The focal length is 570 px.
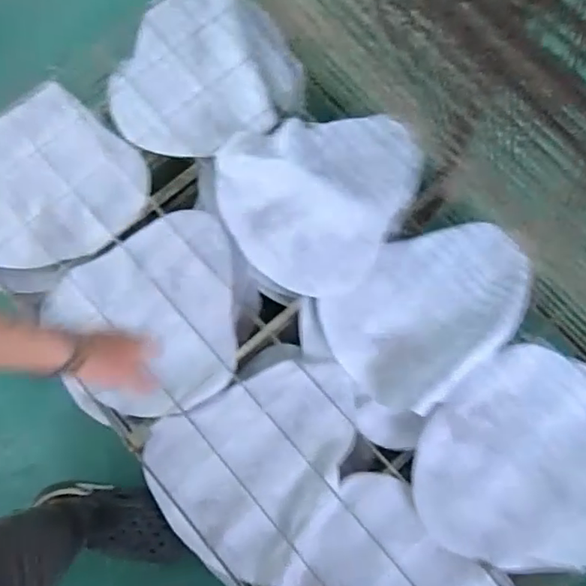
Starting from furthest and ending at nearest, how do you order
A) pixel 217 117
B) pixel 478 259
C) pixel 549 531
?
pixel 217 117 → pixel 478 259 → pixel 549 531

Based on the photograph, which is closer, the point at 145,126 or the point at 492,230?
the point at 492,230

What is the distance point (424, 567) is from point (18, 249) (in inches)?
32.84

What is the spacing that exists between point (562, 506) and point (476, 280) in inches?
14.76

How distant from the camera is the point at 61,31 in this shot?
158.9 centimetres

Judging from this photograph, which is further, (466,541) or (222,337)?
(222,337)

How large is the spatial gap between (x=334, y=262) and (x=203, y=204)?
290 millimetres

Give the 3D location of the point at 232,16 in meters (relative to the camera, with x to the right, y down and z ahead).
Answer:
(-0.110, -0.511, 1.112)

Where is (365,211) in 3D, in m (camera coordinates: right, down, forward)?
(0.124, -0.136, 0.962)

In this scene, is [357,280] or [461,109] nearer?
[357,280]

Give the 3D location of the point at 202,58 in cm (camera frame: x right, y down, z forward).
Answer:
(-16.0, -41.7, 107.0)

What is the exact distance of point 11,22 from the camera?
1585 millimetres

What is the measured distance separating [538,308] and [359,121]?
1.498 ft

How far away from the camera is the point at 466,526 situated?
81.8 cm

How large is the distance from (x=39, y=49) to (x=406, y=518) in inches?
58.84

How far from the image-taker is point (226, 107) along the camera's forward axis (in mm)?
1040

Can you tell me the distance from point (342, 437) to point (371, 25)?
0.858 meters

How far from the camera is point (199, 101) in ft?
3.454

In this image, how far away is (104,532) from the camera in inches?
38.47

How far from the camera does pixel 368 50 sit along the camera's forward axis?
4.073 ft

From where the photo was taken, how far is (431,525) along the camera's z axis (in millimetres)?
819

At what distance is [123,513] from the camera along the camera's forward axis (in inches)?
39.58

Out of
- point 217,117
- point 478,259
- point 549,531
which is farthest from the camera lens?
point 217,117
